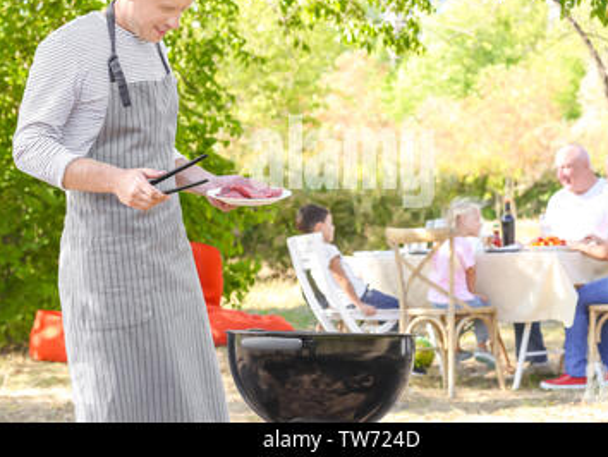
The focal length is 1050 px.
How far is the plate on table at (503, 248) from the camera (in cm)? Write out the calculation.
Endpoints: (484, 251), (522, 247)
Actual size ≈ 26.6 cm
Size in the image = sqrt((522 - 484)^2 + (251 - 247)^2) = 38 px
Distance from the camera = focal length * actual size / size in the image = 1050 * 26.6 / 38 = 735.0 cm
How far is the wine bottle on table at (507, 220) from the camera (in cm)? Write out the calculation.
Endpoints: (507, 200), (508, 246)
Actual size ≈ 34.3 cm
Size in the image = sqrt((508 - 507)^2 + (246 - 200)^2) = 46 px
Distance from the camera = focal length * actual size / size in the image = 1050 * 34.3 / 46 = 782.9 cm
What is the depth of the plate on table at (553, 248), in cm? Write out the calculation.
Endpoints: (526, 249), (573, 249)
Actual size ≈ 31.4 cm
Size in the image = 573 - 526 = 47 px
Distance from the camera = focal length * actual size / size in the image = 1050 * 31.4 / 47 = 701.5 cm
